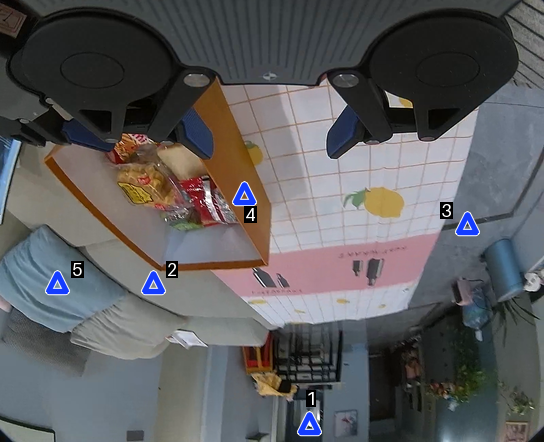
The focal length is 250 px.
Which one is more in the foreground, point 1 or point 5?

point 5

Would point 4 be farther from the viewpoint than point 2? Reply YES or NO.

NO

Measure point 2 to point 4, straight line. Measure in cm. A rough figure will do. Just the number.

63

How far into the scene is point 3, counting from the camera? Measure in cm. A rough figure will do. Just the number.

107

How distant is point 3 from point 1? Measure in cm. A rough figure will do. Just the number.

477

